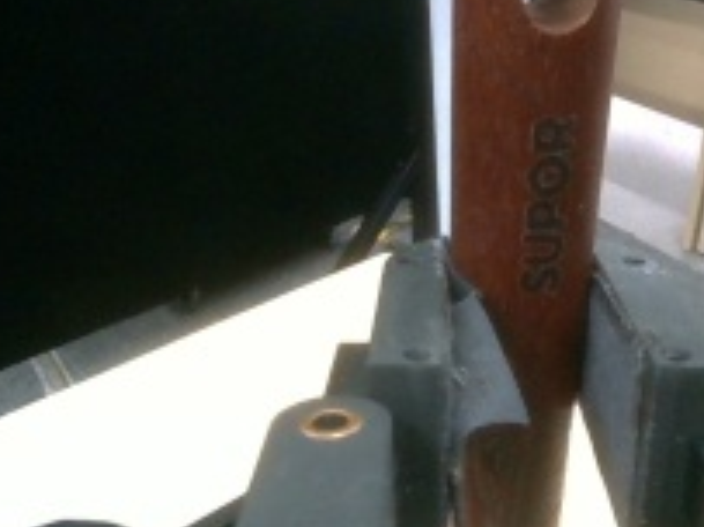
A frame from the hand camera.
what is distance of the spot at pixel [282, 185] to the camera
4 feet
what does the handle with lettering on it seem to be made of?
reddish-brown wood
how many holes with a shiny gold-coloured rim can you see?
just one
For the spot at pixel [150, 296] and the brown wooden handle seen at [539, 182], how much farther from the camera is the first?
4 feet
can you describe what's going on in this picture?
a reddish-brown wooden handle marked "SUPOR" stands upright between two grey gripper jaws. behind it there's a very bright white surface, and a big black area fills the upper left. the picture is a bit blurry.
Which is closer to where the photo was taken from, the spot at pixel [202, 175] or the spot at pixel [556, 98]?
the spot at pixel [556, 98]
